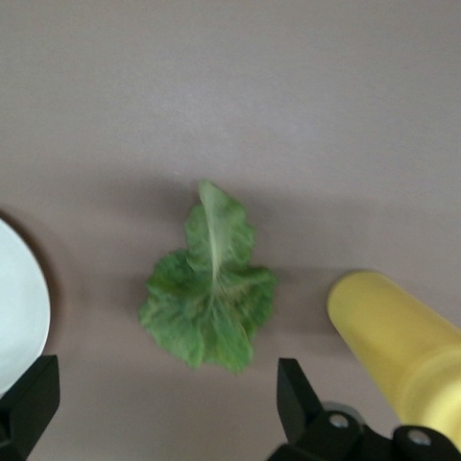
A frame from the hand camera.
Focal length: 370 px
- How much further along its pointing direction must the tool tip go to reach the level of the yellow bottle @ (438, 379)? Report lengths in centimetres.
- roughly 2.1 centimetres
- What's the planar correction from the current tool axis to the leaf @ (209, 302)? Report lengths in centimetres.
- right 2.4 centimetres, down 2.1 centimetres
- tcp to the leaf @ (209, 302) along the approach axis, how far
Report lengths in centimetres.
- roughly 16.3 centimetres
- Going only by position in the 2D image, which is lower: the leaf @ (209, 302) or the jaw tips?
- the jaw tips
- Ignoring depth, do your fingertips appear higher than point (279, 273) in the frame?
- no
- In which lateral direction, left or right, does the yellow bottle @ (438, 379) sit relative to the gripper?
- right
